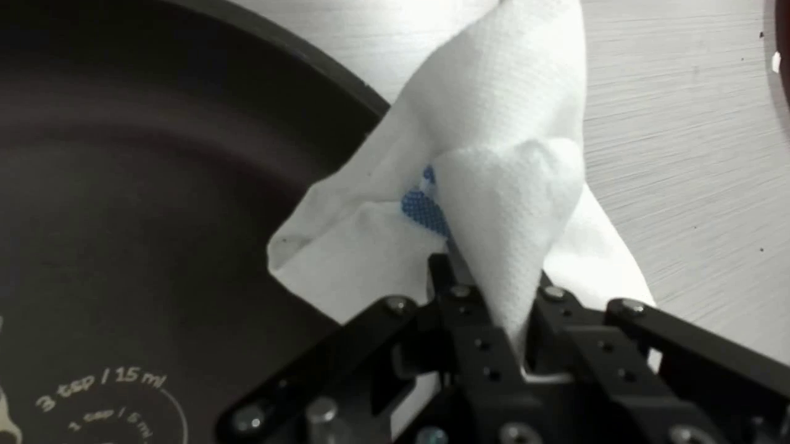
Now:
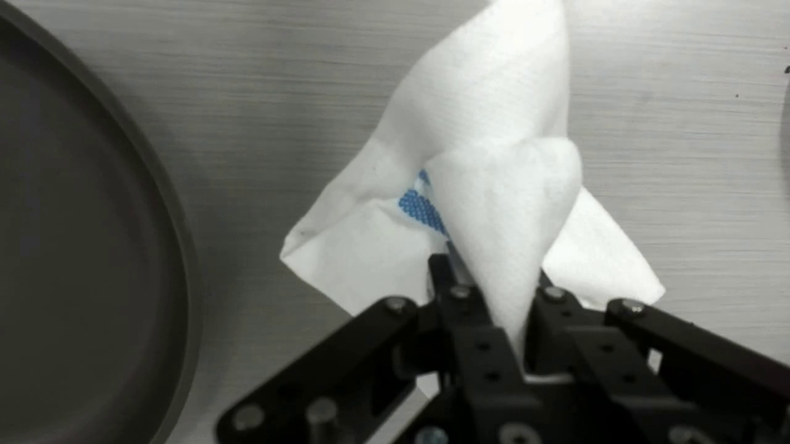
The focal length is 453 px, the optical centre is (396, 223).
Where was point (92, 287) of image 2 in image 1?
hidden
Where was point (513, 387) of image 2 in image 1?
on the gripper
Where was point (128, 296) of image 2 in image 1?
hidden
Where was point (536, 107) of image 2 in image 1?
moved
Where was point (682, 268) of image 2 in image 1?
[755, 210]
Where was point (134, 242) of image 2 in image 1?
hidden
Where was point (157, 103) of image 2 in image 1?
hidden
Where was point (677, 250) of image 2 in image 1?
[749, 196]
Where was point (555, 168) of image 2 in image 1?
moved
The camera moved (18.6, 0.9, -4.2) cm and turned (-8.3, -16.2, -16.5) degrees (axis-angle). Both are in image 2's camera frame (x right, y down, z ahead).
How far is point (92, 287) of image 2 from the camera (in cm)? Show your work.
In image 1: hidden, so can't triangulate
Estimated depth ~ 27.3 cm
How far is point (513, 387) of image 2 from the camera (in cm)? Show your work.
In image 1: it moves with the camera, so can't triangulate
Estimated depth ~ 8.6 cm
